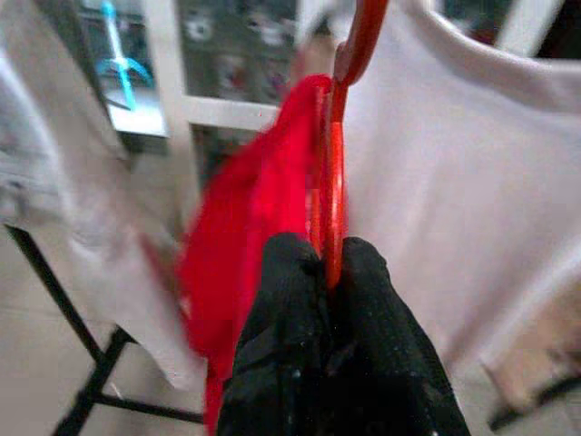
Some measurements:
camera range to the point at (x=14, y=63): 9.3 inches.
lens-to-point at (x=467, y=295) distance: 12.8 inches.
the point at (x=537, y=80) vs the point at (x=480, y=131) nearer: The point at (x=537, y=80).
closer one (the point at (x=331, y=223), the point at (x=200, y=87)): The point at (x=331, y=223).
the point at (x=22, y=125) observed depth: 9.5 inches.
the point at (x=537, y=80) / the point at (x=331, y=223) distance: 8.7 inches.
